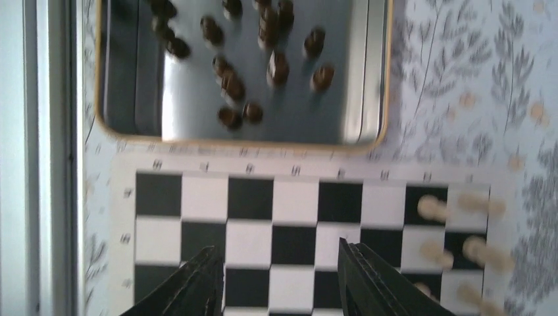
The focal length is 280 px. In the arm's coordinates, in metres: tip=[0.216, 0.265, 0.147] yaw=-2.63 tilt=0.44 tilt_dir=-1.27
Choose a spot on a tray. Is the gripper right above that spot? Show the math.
Tray: pixel (161, 100)
Spot straight below the gripper: (271, 200)
Error right in the image: about -0.086 m
Error up in the image: about 0.082 m
Image right, in the arm's axes = (cos(yaw), sin(yaw)) = (cos(-2.63), sin(-2.63)) = (-0.872, -0.490)
Image up, in the arm's axes = (-sin(yaw), cos(yaw)) = (0.490, -0.872)
Move = error right * image right + error up * image up = -0.086 * (-0.872, -0.490) + 0.082 * (0.490, -0.872) = (0.115, -0.029) m
Goal = tip + move = (0.216, 0.265) + (0.115, -0.029) = (0.331, 0.236) m
Distance to move = sqrt(0.115^2 + (-0.029)^2) = 0.119 m
Lined up (within 0.02 m)? 0.119 >= 0.02, so no
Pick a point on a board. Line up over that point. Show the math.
Board: pixel (272, 209)
Spot straight below the gripper: (271, 200)
Error right in the image: about 0.001 m
Error up in the image: about -0.007 m
Image right, in the arm's axes = (cos(yaw), sin(yaw)) = (cos(-2.63), sin(-2.63)) = (-0.872, -0.490)
Image up, in the arm's axes = (-sin(yaw), cos(yaw)) = (0.490, -0.872)
Move = error right * image right + error up * image up = 0.001 * (-0.872, -0.490) + (-0.007) * (0.490, -0.872) = (-0.004, 0.006) m
Goal = tip + move = (0.216, 0.265) + (-0.004, 0.006) = (0.212, 0.271) m
Distance to move = sqrt((-0.004)^2 + 0.006^2) = 0.007 m
Lined up to begin with (within 0.02 m)? 0.007 < 0.02, so yes
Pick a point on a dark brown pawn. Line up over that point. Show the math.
Dark brown pawn: pixel (314, 41)
Spot straight below the gripper: (271, 200)
Error right in the image: about 0.031 m
Error up in the image: about 0.118 m
Image right, in the arm's axes = (cos(yaw), sin(yaw)) = (cos(-2.63), sin(-2.63)) = (-0.872, -0.490)
Image up, in the arm's axes = (-sin(yaw), cos(yaw)) = (0.490, -0.872)
Move = error right * image right + error up * image up = 0.031 * (-0.872, -0.490) + 0.118 * (0.490, -0.872) = (0.031, -0.118) m
Goal = tip + move = (0.216, 0.265) + (0.031, -0.118) = (0.247, 0.147) m
Distance to move = sqrt(0.031^2 + (-0.118)^2) = 0.122 m
Lined up to begin with (within 0.02 m)? 0.122 >= 0.02, so no
